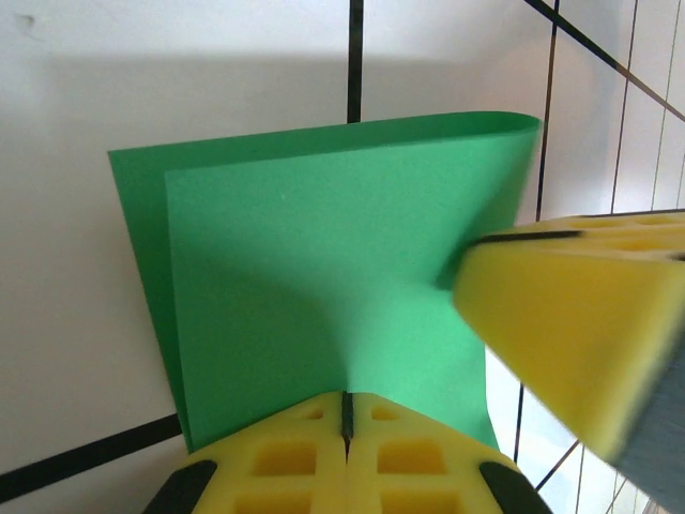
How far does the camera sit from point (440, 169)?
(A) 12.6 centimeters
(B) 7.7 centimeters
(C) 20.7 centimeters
(B)
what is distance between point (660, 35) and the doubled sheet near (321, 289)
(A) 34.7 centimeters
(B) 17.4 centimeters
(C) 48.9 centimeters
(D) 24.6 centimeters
(D)
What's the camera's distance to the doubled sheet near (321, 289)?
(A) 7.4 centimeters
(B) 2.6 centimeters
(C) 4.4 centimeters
(A)
